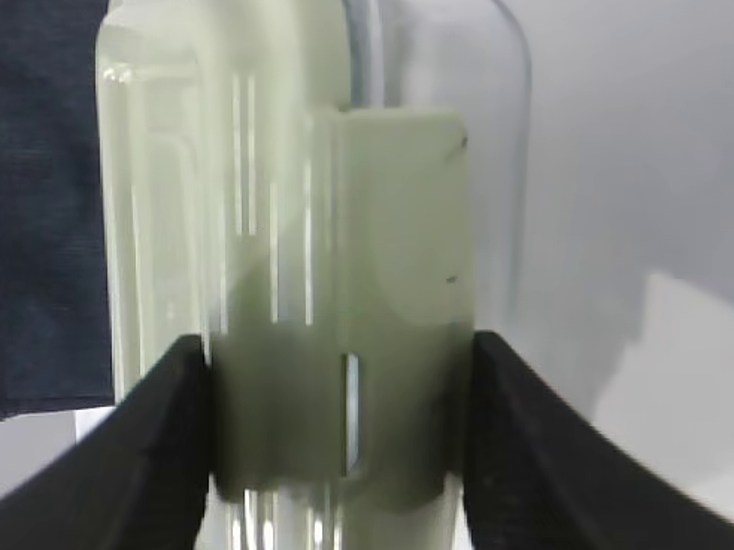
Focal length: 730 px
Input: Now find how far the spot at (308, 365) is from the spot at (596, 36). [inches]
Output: Straight line: 3.5 in.
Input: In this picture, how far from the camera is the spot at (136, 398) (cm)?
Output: Somewhere near 9.4 cm.
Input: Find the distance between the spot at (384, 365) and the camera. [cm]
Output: The depth is 10.2 cm.
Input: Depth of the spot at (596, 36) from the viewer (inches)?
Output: I'd estimate 5.6 in.
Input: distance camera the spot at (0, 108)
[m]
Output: 0.371 m.
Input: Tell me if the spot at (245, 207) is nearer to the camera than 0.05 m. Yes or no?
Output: No.
